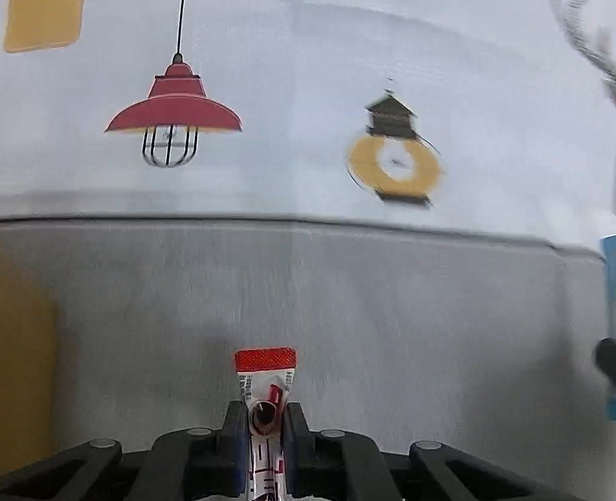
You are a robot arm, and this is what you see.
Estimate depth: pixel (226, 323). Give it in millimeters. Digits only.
212
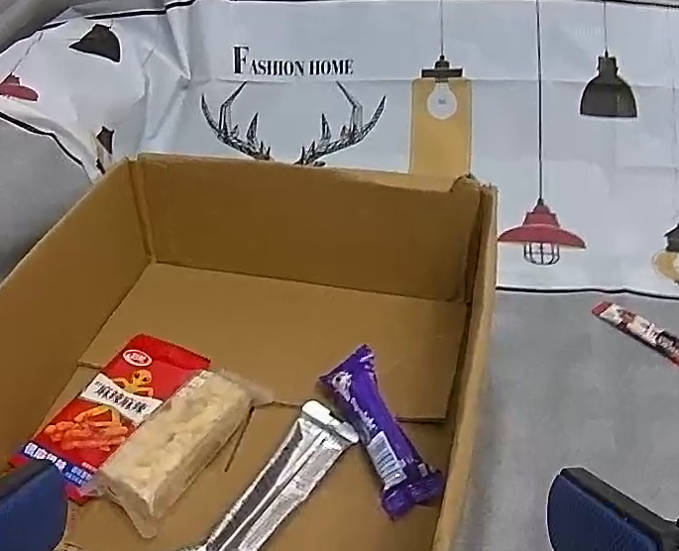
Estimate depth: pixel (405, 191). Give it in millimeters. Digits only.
518
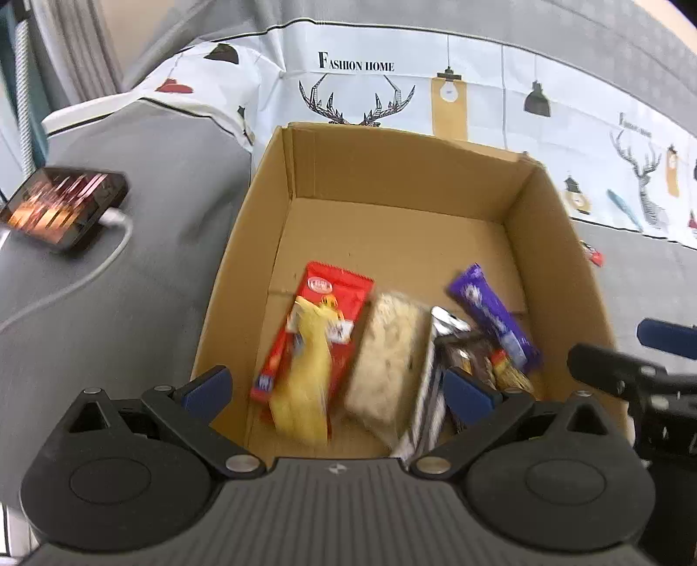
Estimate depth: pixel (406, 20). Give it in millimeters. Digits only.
376
